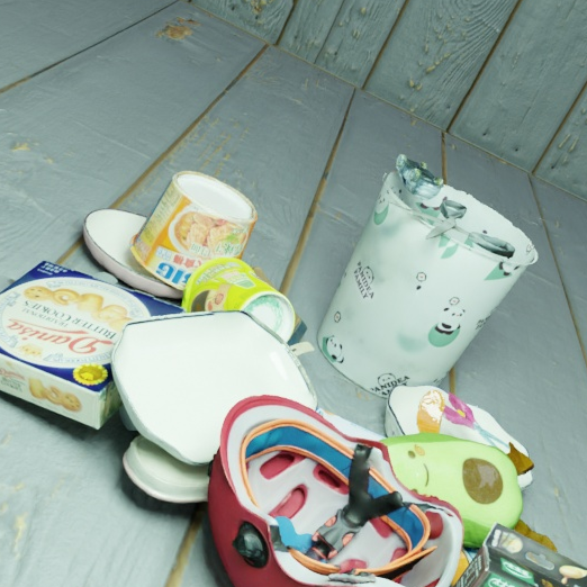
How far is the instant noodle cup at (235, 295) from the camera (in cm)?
125.1
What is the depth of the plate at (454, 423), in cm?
130.9
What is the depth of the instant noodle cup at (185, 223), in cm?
134.4
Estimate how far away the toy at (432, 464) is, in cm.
111.7
